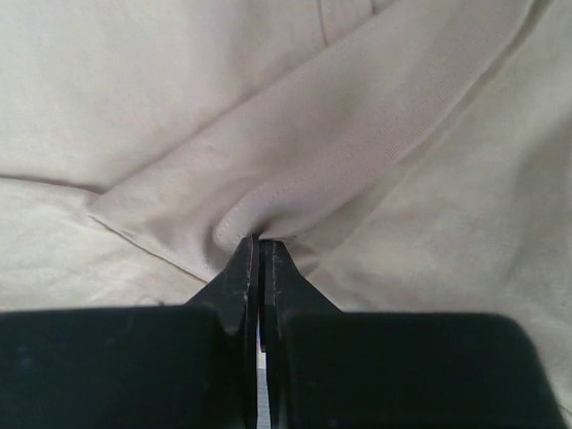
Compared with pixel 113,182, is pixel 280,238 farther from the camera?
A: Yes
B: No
B

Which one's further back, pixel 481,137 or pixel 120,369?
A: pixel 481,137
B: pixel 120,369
A

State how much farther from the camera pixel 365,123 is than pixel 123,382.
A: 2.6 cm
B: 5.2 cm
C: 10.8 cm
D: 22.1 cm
C

